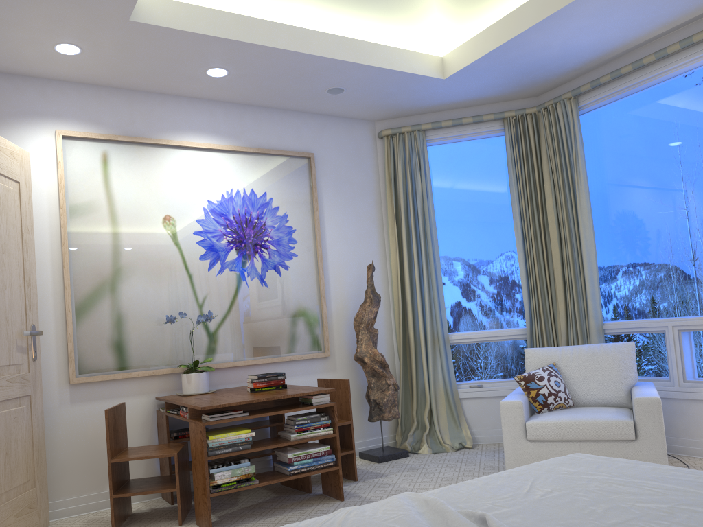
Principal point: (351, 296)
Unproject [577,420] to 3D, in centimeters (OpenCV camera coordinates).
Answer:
(118, 65, 318)

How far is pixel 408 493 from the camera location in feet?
4.54

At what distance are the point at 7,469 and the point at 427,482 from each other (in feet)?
7.08

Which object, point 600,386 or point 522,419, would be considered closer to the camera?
point 522,419

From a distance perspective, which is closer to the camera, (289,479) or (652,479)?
(652,479)

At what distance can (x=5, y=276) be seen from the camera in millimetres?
2968

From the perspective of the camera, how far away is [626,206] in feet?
13.0

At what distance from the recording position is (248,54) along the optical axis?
11.2 ft

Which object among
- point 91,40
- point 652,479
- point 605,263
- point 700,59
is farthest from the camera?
point 605,263

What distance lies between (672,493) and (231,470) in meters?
2.15

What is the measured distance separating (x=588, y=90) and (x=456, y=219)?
1252 mm

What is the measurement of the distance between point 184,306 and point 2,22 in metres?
1.75

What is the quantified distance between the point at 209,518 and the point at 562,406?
6.60ft

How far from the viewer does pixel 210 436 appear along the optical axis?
2.93m

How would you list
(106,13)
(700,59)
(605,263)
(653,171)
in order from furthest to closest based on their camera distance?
(605,263) → (653,171) → (700,59) → (106,13)

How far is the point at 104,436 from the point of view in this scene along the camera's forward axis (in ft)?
11.5

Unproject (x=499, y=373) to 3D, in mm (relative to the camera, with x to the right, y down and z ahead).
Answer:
(1086, 569, 4464)

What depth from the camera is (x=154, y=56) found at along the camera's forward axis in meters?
3.36

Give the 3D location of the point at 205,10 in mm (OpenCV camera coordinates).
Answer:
(-762, -1492, 3175)

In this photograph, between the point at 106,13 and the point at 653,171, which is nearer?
the point at 106,13

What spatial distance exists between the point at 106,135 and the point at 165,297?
103 centimetres

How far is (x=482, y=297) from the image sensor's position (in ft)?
15.0

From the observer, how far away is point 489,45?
3.65 metres
